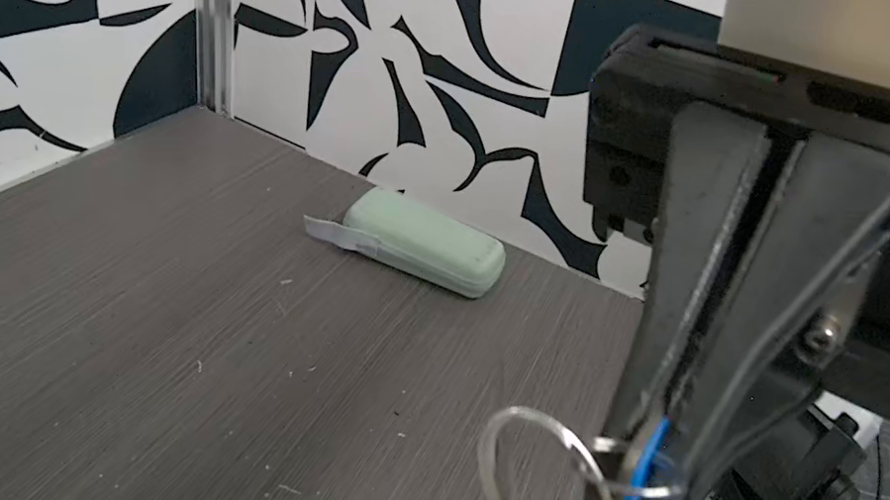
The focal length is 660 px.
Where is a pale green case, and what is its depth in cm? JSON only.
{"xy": [390, 227], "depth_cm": 69.4}
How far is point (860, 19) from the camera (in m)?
0.14
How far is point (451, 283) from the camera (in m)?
0.68
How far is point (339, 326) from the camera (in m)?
0.62
